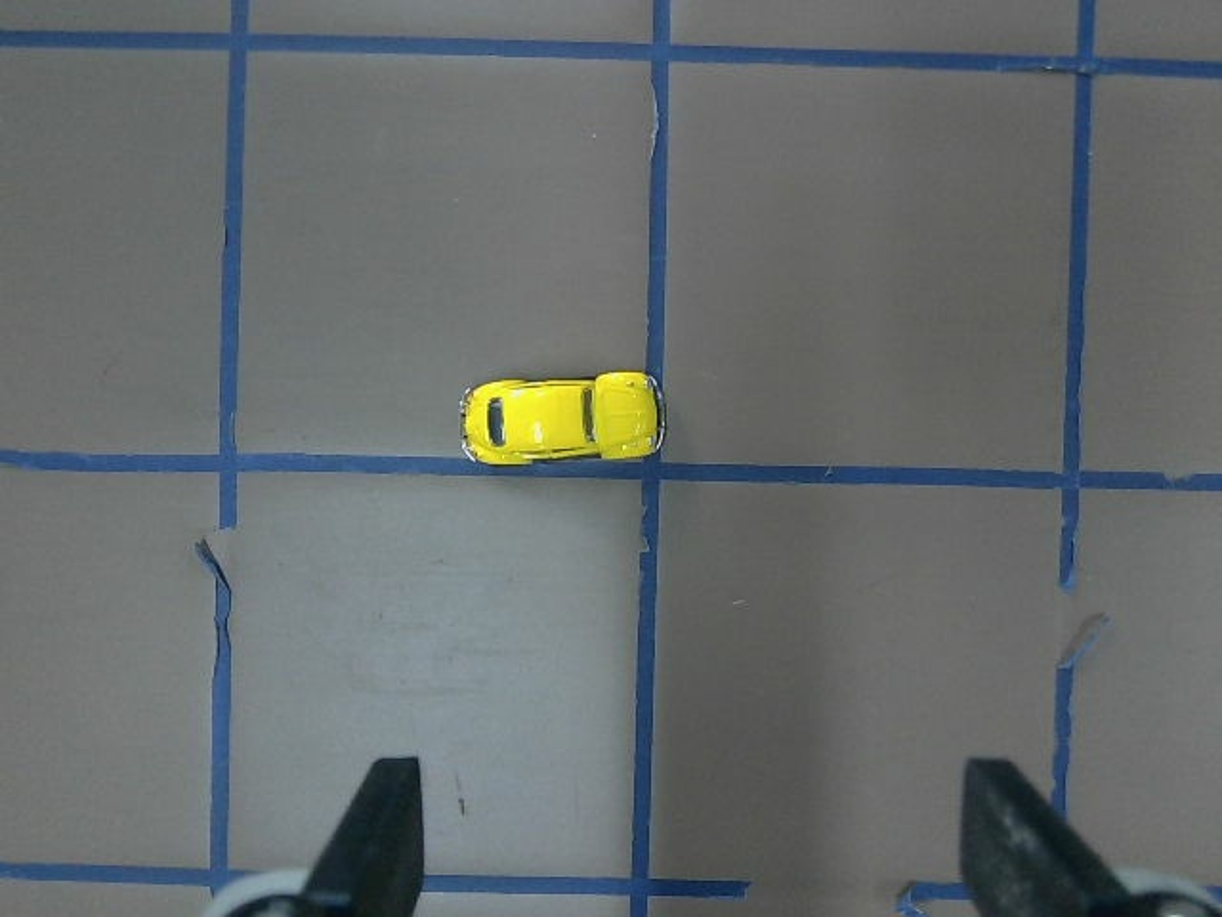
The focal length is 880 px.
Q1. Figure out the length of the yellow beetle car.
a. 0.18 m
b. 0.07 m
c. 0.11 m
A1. c.

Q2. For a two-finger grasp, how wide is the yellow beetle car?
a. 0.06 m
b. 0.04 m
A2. b.

